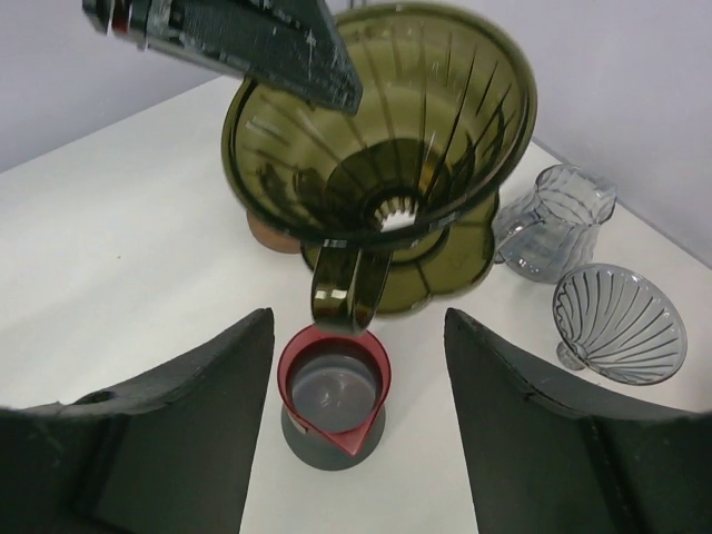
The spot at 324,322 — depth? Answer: roughly 143 mm
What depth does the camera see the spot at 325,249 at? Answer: roughly 141 mm
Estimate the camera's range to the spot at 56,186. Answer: roughly 495 mm
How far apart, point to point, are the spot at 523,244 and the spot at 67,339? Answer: roughly 447 mm
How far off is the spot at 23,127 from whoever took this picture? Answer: roughly 525 mm
